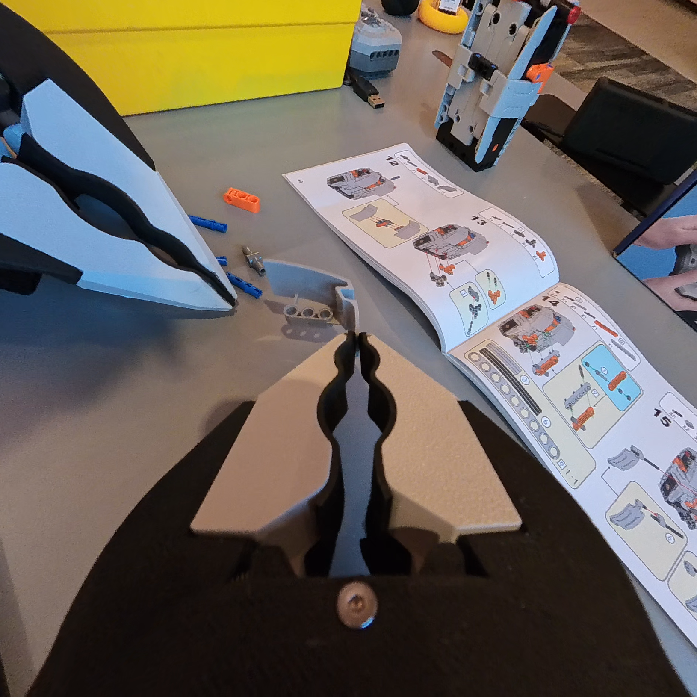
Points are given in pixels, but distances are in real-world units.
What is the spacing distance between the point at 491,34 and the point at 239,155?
0.661 ft

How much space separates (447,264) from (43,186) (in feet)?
0.638

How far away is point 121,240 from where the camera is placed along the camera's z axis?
0.478 feet

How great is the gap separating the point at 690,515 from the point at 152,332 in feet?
0.990

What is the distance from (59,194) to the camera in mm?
134

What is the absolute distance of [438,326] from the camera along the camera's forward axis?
0.199 meters

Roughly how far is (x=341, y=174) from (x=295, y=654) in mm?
292

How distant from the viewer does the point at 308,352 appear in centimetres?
19.2

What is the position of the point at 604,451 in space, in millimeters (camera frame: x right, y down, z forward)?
(145, 58, 184)

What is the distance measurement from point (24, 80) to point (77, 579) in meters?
0.179

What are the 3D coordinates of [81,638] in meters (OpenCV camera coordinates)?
(-0.039, 0.042, 0.050)

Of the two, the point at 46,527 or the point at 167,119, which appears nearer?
the point at 46,527

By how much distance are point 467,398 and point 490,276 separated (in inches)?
3.37

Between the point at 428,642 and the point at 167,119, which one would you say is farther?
the point at 167,119

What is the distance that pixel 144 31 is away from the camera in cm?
23.8

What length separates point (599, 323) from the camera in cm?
22.8

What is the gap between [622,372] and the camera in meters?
0.214

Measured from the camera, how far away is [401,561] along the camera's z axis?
143 millimetres

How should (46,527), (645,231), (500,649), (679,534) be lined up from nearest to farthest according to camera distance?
(500,649) < (46,527) < (679,534) < (645,231)

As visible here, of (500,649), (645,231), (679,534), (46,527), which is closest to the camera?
(500,649)

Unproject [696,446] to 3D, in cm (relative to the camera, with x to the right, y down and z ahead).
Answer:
(21.2, 6.0, 19.7)

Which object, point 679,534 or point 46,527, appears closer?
point 46,527

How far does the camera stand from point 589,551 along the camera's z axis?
0.186 feet
